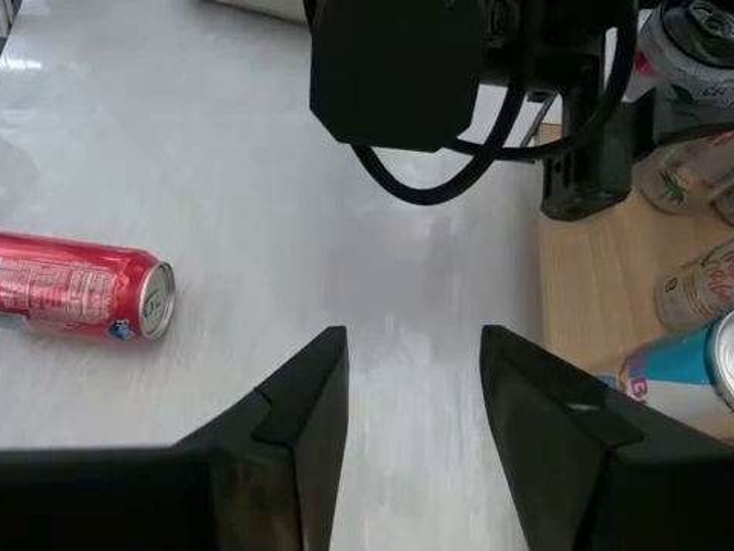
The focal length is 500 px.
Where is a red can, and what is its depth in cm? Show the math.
Pixel: (45, 283)
Endpoints: (60, 331), (70, 241)
Apparent size = √((70 - 60)² + (331 - 241)²) = 91 px
Actual size ≈ 5.8 cm
Depth = focal length × actual size / apparent size = 500 × 5.8 / 91 = 31.9 cm
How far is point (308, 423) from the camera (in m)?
0.065
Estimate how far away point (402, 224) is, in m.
0.418
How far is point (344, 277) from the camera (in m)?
0.401
